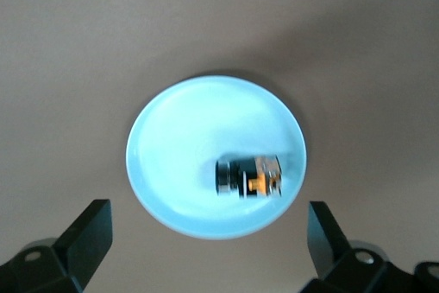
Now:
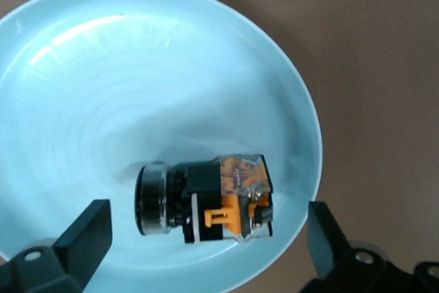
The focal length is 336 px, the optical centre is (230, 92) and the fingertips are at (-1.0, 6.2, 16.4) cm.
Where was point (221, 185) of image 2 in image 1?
[256, 169]
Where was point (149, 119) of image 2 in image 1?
[219, 137]
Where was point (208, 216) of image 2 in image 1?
[250, 183]
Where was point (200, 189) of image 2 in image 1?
[246, 170]
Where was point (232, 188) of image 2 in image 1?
[262, 171]
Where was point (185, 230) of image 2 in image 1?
[239, 190]
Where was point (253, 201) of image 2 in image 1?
[272, 178]
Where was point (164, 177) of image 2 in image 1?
[228, 165]
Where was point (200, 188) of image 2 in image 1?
[246, 170]
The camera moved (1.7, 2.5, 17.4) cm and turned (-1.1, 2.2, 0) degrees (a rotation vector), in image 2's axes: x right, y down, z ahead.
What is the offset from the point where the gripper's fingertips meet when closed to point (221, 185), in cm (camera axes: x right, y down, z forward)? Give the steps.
Same point in image 1: (256, 169)
Lens distortion: small
Corrected for the turn = (256, 169) rotated by (1.1, -2.2, 0) degrees = (243, 162)
Parallax in y = 162 - 185 = -23 px
Pixels from centre = 162 - 92 = 70 px
Depth = (focal length × move down - pixels from centre × move ahead) / parallax = (336 × 2.5 - 70 × 17.4) / (-23) = (840 - 1218) / (-23) = -378 / (-23) = 16.4 cm
Right of the camera = (x - centre x) × depth / focal length = (221 - 230) × 16.4 / 336 = -0.4 cm
Down from the camera = (y - centre y) × depth / focal length = (185 - 92) × 16.4 / 336 = 4.5 cm
Offset = (right, down, depth) - fingertips = (-0.4, 4.5, 16.4) - (-1.0, 6.2, 16.4) = (0.6, -1.7, 0.0) cm
Between the fingers? maybe
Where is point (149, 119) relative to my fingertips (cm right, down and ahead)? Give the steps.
Same point in image 1: (219, 137)
Lens distortion: small
Corrected for the turn = (219, 137) rotated by (1.1, -2.2, 0) degrees = (206, 131)
Parallax in x = 206 - 149 = 57 px
Pixels from centre = 206 - 230 = -24 px
Depth = (focal length × move right - pixels from centre × move ahead) / parallax = (336 × 1.7 - (-24) × 17.4) / 57 = (571.2 - (-417.6)) / 57 = 988.8 / 57 = 17.3 cm
Right of the camera = (x - centre x) × depth / focal length = (149 - 230) × 17.3 / 336 = -4.2 cm
Down from the camera = (y - centre y) × depth / focal length = (119 - 92) × 17.3 / 336 = 1.4 cm
Offset = (right, down, depth) - fingertips = (-4.2, 1.4, 17.3) - (-1.0, 6.2, 16.4) = (-3.2, -4.8, 0.9) cm
Between the fingers? no
